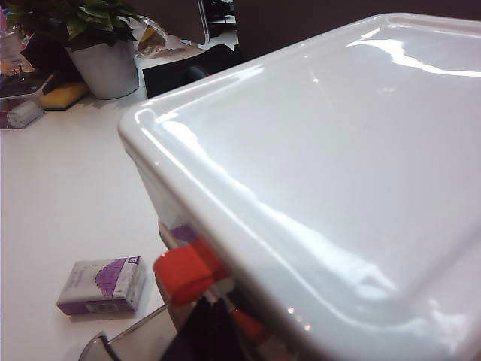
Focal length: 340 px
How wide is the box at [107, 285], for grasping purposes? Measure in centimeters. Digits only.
5.4

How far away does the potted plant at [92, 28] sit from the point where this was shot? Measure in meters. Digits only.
0.727

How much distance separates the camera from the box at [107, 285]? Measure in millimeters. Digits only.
344

